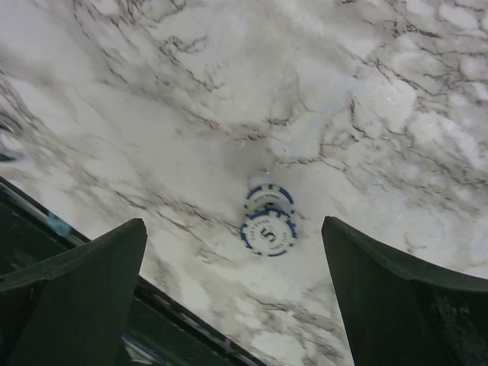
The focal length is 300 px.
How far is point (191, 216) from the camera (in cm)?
25.9
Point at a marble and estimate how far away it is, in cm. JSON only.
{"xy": [151, 107], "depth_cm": 22.8}
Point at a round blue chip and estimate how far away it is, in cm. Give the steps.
Location: (268, 232)
Opposite edges: (257, 211), (280, 254)
Span in pixels = √((280 − 257)² + (254 − 211)²) = 49 px
Physical span ≈ 3.9 cm
Distance from the camera = focal length × physical span / span in pixels = 300 × 3.9 / 49 = 23.9 cm
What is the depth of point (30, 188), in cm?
28.1
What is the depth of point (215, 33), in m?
0.200
